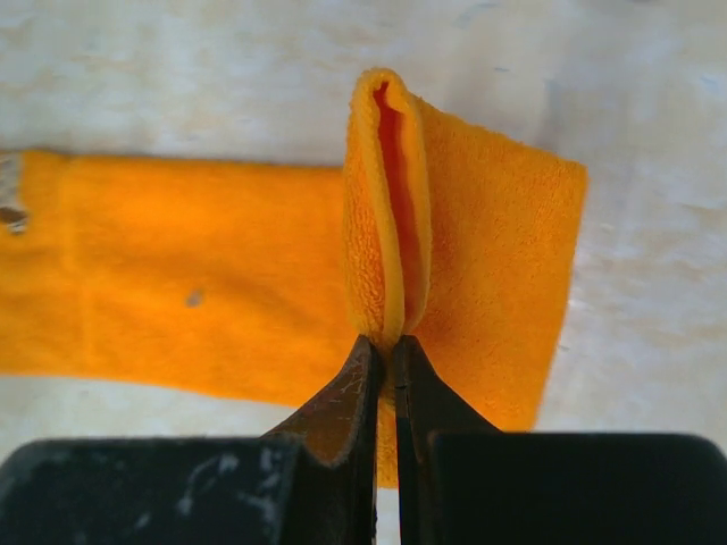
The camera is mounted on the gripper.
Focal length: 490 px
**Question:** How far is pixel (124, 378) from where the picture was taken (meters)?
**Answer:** ~0.283 m

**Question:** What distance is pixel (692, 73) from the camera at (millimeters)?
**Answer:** ~200 mm

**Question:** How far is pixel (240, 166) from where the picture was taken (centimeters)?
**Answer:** ~24.8 cm

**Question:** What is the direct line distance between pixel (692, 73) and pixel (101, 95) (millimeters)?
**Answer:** ~280 mm

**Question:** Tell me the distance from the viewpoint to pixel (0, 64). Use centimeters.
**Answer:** ~26.5 cm

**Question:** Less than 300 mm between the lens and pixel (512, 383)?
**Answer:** Yes

